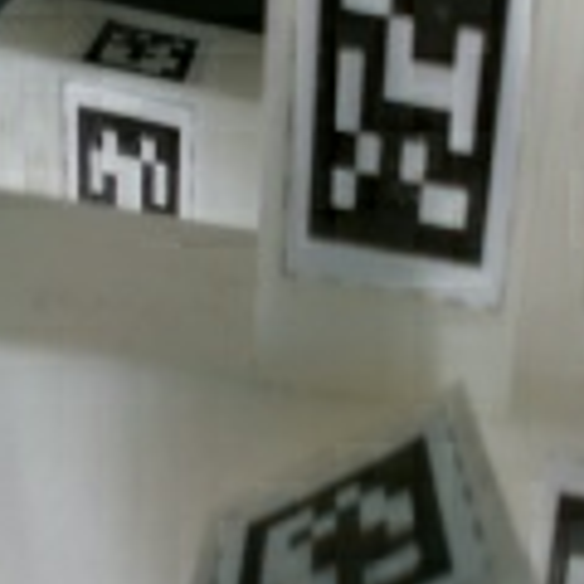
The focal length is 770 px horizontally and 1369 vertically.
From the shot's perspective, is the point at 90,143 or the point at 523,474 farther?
the point at 90,143

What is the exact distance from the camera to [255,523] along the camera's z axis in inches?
2.87

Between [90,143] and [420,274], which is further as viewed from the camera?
[90,143]

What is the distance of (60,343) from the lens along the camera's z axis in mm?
81

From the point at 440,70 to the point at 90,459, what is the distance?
4.2 cm

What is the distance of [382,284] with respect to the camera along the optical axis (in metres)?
0.08

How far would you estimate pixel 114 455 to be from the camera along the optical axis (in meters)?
0.08

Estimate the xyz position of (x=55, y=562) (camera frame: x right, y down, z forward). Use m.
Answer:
(-0.025, 0.016, 0.084)

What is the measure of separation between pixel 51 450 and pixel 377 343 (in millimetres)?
34

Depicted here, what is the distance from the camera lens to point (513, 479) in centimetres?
8.2

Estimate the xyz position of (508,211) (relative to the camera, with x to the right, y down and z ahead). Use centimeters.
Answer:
(2.2, -0.5, 7.6)

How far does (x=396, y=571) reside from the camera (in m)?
0.06

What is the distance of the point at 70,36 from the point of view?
14.8cm

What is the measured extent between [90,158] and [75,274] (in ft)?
0.17

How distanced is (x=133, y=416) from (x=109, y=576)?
0.01m

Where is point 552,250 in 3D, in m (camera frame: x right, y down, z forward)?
(0.029, -0.003, 0.084)

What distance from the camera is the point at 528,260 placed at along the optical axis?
85 mm

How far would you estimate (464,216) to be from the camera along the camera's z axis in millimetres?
77

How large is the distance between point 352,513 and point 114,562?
0.03m

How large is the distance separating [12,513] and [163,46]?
0.262 ft

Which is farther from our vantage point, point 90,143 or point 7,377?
point 90,143
